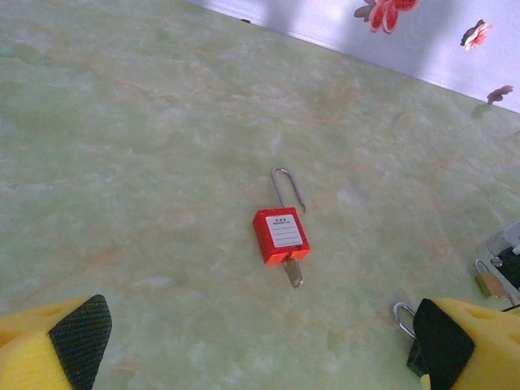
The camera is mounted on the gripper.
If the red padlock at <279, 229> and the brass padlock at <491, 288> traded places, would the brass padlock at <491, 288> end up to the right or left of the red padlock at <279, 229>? left
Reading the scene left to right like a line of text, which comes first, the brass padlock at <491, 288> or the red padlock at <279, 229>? the red padlock
